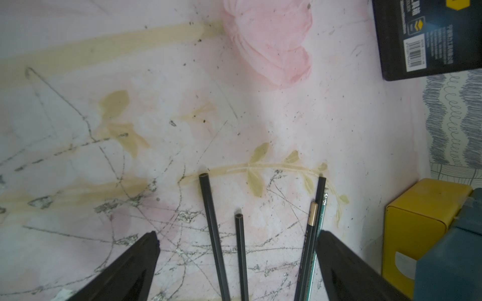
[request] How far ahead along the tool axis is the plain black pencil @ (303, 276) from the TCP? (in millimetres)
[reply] 52
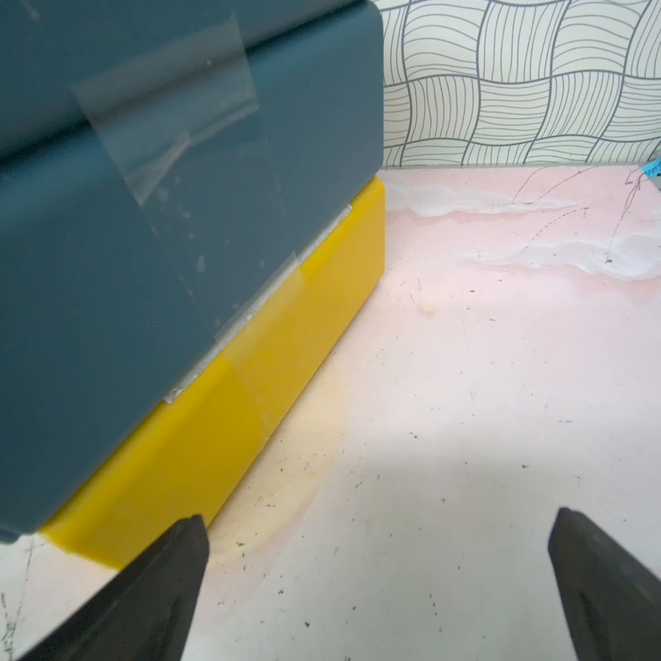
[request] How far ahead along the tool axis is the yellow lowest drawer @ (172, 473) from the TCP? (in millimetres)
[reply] 41
